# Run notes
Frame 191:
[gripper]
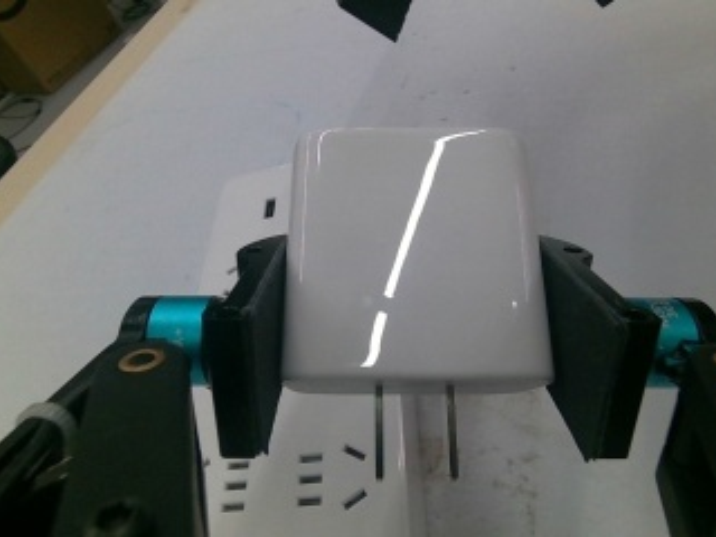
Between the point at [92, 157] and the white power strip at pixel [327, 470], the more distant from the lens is the point at [92, 157].
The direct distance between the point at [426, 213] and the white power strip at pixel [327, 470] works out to 102mm.
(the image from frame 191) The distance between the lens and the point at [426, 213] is 83mm.
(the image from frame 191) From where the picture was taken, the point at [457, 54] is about 323mm away.
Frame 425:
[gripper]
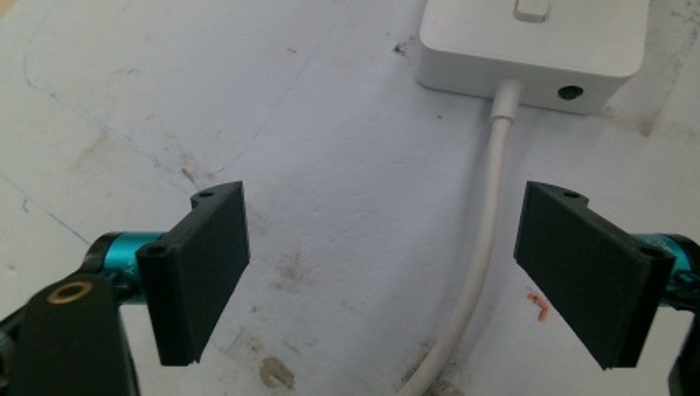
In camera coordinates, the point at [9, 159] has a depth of 203mm.
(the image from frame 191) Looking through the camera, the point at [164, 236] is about 289mm away.
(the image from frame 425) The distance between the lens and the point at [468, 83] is 163mm.
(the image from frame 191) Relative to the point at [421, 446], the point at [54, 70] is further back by 2025mm.
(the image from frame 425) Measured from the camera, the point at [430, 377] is 141mm away.
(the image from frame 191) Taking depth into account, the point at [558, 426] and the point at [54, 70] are 2668mm apart.
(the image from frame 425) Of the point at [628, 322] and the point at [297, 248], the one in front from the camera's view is the point at [628, 322].
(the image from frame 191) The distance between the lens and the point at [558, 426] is 169mm.
